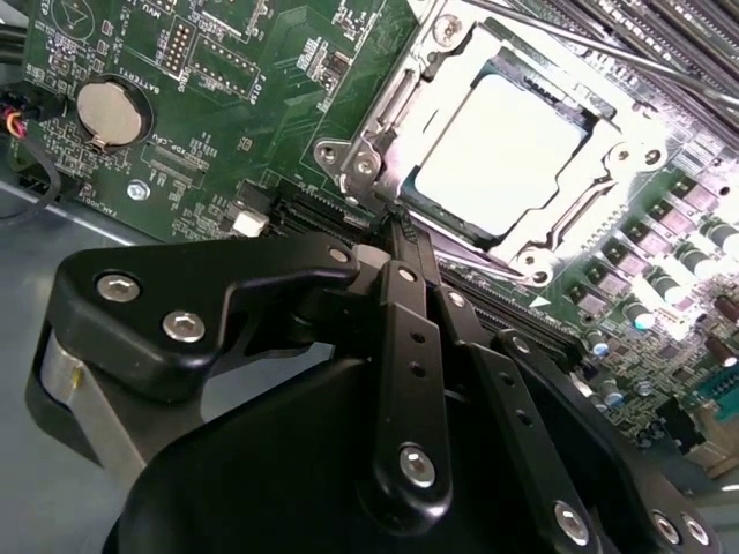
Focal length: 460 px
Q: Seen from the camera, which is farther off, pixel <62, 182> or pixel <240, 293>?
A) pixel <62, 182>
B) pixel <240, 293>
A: A) pixel <62, 182>
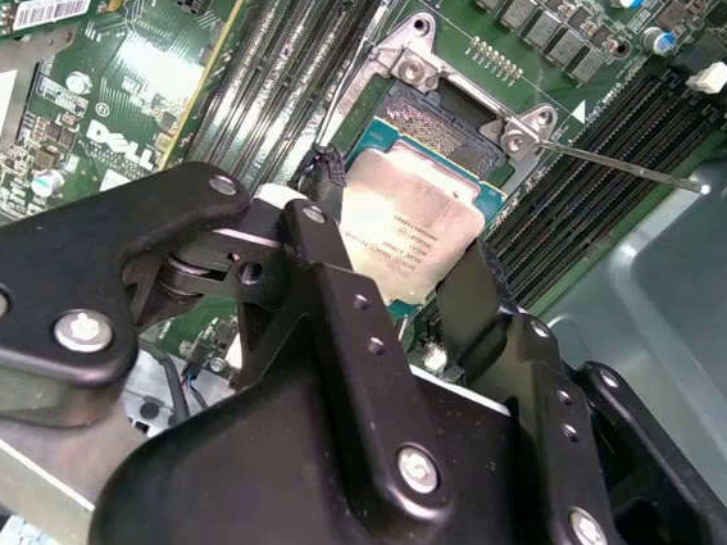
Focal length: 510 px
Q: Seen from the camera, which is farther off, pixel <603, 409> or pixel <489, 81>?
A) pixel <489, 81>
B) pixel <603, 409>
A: A) pixel <489, 81>
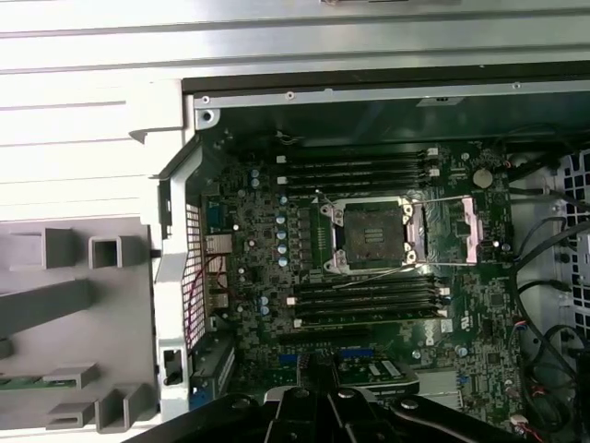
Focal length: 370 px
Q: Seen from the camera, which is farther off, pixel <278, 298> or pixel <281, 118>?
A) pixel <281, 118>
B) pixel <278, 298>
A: B) pixel <278, 298>
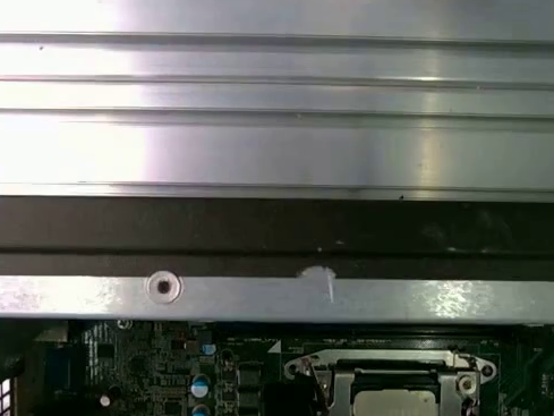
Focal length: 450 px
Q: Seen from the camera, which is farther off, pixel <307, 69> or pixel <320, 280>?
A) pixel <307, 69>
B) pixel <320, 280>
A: A) pixel <307, 69>
